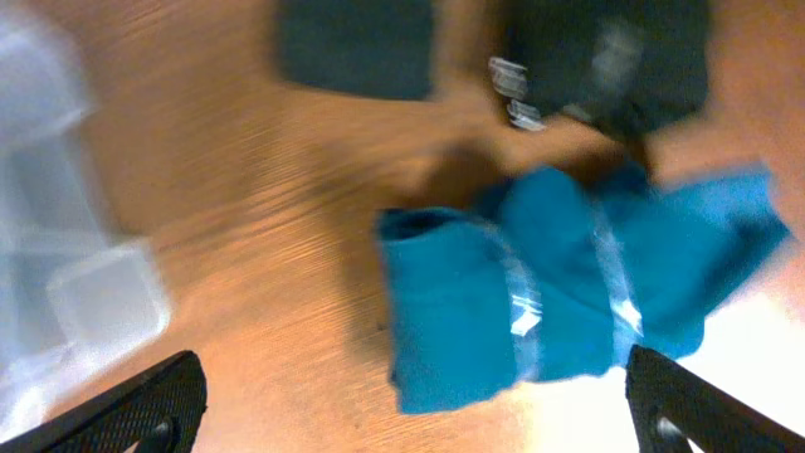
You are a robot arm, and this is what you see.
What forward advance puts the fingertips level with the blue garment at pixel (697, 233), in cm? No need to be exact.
14 cm
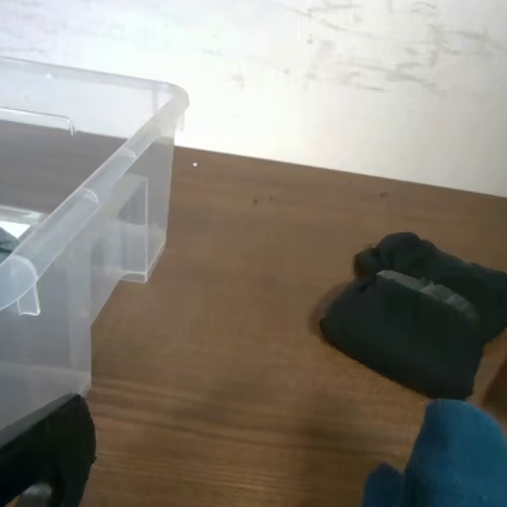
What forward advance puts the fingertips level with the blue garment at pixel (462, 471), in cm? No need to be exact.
4 cm
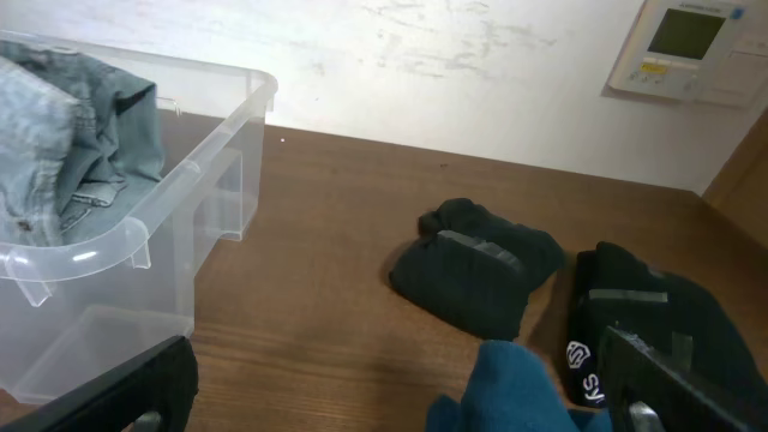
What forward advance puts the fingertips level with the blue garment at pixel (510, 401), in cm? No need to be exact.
4 cm
